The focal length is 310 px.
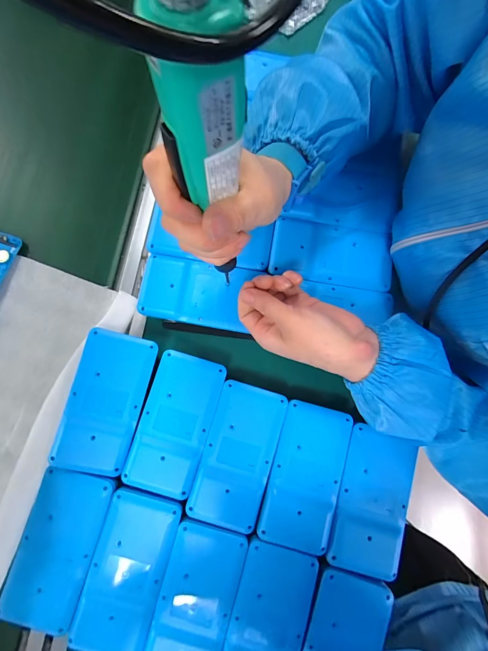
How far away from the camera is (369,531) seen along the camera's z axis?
307mm

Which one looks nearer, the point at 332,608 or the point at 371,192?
the point at 332,608

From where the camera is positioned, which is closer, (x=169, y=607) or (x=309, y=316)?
(x=309, y=316)

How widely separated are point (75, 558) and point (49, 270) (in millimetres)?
300

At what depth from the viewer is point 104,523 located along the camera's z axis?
302mm

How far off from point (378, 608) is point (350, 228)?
384 millimetres

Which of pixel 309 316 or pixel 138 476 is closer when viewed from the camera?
pixel 309 316

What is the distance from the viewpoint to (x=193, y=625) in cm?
28.9

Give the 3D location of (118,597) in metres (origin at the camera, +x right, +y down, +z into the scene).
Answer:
(-0.117, 0.253, 0.292)

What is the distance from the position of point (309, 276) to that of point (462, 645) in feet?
1.712

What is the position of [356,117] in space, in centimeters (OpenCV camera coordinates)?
(9.4, -17.3, 26.1)

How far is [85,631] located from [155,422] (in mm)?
191

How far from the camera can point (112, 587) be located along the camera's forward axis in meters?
0.293

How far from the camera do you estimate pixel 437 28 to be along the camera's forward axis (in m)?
0.227

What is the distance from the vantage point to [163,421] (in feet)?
1.040

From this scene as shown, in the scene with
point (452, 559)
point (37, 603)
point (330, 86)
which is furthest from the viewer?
point (452, 559)

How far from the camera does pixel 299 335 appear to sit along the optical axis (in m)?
0.267

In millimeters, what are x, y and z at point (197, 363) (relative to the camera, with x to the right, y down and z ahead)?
(-49, 40, 330)

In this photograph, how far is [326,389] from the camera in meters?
0.353

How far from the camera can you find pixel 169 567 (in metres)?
0.299

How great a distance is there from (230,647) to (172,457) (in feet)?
0.584

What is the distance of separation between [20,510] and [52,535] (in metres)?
0.039

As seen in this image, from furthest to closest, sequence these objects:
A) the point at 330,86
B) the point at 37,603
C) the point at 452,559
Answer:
1. the point at 452,559
2. the point at 37,603
3. the point at 330,86
